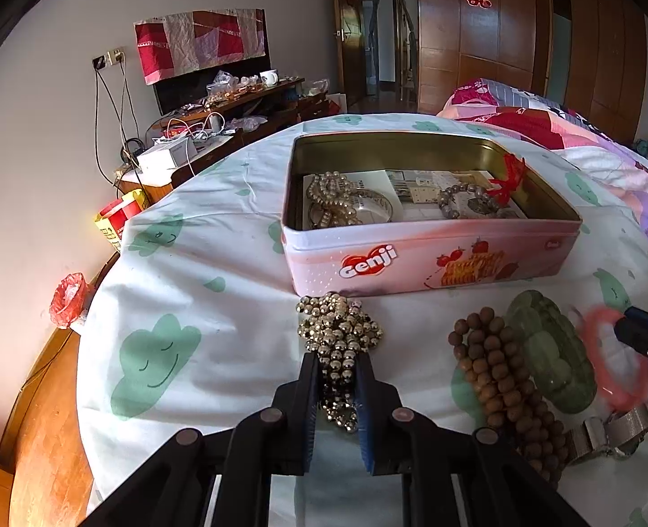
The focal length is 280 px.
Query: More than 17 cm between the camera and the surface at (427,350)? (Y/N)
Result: N.
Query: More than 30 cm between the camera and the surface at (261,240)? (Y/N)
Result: N.
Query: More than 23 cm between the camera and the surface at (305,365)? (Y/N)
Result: N.
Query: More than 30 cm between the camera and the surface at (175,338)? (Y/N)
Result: N.
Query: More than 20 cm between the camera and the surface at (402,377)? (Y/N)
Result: N.
